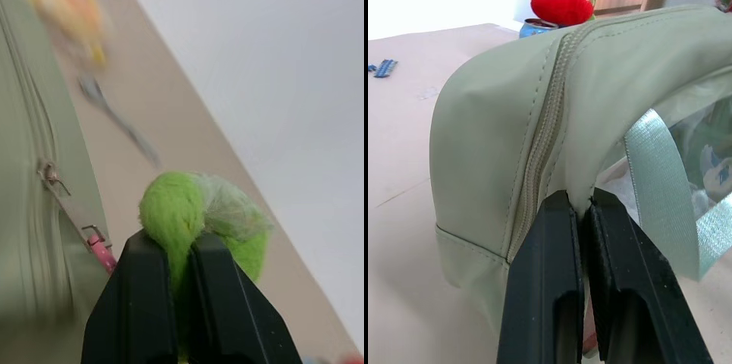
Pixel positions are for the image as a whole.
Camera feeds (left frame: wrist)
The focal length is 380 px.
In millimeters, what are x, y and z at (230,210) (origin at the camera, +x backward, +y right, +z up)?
(-101, 12, -8)

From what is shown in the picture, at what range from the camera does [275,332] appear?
0.07 m

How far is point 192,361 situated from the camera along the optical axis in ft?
0.24

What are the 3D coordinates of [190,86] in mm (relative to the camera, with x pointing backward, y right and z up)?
(-659, 12, 161)

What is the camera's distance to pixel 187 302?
3.02 inches

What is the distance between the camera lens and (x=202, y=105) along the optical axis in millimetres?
655

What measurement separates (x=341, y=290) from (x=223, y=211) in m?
0.55

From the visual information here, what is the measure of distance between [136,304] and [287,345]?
0.085ft

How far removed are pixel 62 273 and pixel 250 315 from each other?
0.07 m

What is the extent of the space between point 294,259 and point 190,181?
1.822ft

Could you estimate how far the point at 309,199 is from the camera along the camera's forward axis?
595mm

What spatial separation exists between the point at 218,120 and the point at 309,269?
275 millimetres

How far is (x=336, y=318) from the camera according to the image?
58.5cm

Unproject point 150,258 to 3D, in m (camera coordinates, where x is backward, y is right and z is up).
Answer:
(-0.073, -0.006, -0.015)

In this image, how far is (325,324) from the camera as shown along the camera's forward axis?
54.7 cm

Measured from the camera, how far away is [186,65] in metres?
0.67

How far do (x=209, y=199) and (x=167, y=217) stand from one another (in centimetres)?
1.9

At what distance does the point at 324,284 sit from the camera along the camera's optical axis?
0.59 m
